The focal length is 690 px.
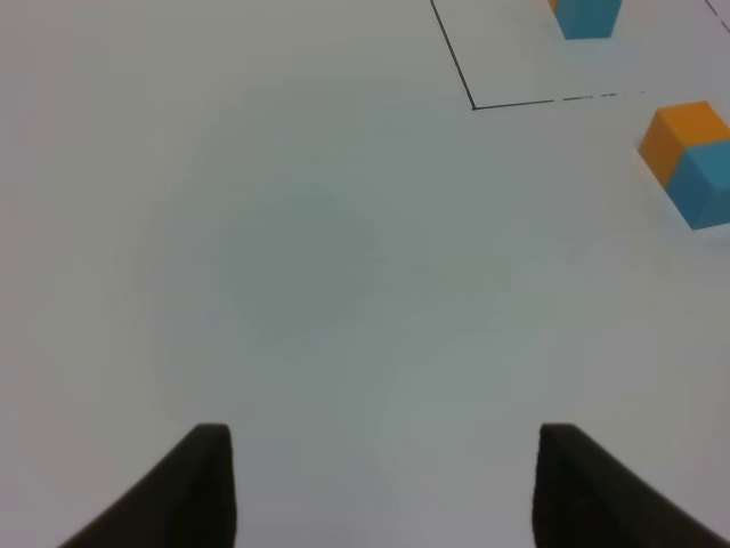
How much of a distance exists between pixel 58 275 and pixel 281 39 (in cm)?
23.7

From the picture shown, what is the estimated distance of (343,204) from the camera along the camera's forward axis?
381 millimetres

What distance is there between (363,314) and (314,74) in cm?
20.2

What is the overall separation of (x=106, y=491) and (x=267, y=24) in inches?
13.73

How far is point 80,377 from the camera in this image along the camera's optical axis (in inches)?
12.17

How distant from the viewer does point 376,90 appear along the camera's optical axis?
45.1cm

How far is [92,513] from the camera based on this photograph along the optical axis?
10.61 inches

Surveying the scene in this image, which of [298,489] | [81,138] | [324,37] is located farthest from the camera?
[324,37]

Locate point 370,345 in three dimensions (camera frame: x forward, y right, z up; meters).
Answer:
(0.320, 0.003, -0.035)

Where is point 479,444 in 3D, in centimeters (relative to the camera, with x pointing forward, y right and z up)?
(28.9, 4.8, -7.2)

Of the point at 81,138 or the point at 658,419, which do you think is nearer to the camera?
the point at 658,419

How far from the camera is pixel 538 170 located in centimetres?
40.0

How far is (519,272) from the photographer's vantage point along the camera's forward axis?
1.148 feet

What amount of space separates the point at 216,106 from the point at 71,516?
26.1 cm

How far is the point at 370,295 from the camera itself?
34.0cm

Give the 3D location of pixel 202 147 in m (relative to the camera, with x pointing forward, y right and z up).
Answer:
(0.413, -0.096, 0.072)

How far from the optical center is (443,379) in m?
0.31

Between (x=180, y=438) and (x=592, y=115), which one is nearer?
(x=180, y=438)

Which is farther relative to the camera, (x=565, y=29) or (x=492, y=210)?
(x=565, y=29)

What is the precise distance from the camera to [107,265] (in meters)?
0.35

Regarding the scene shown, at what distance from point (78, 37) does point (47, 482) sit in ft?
1.09

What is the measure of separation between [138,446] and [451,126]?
0.26 m

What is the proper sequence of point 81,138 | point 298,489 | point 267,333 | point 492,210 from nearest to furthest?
point 298,489, point 267,333, point 492,210, point 81,138
